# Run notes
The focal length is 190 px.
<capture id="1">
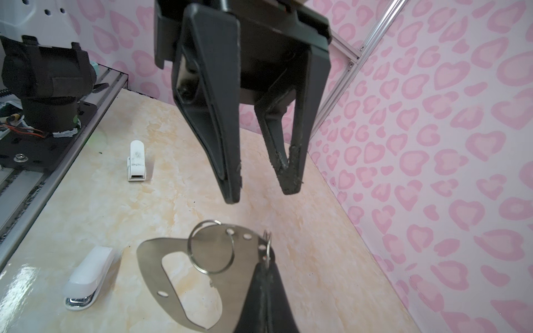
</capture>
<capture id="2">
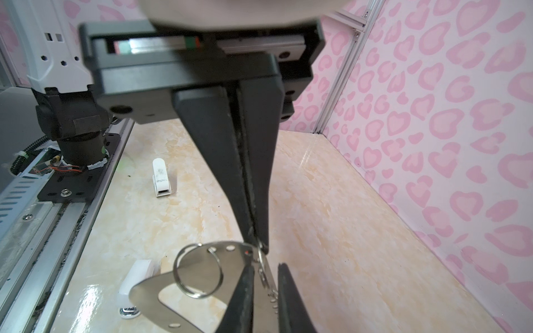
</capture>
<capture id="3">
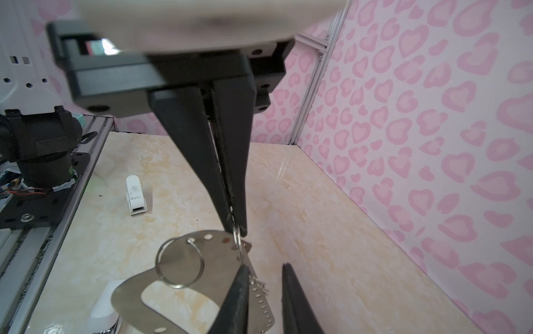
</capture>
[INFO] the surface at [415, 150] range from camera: 0.512 m.
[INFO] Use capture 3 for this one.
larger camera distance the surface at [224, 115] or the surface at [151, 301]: The surface at [151, 301].
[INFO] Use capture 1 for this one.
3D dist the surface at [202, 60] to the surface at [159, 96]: 0.697 m.
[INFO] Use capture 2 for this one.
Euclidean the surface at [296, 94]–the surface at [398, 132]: 0.609 m.
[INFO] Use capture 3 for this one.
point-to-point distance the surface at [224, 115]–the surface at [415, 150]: 0.606 m.
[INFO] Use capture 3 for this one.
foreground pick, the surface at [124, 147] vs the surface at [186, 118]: The surface at [186, 118].
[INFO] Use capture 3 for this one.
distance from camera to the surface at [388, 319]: 0.344 m.
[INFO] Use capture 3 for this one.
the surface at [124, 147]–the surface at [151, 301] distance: 0.407 m.
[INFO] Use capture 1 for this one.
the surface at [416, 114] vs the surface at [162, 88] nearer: The surface at [416, 114].
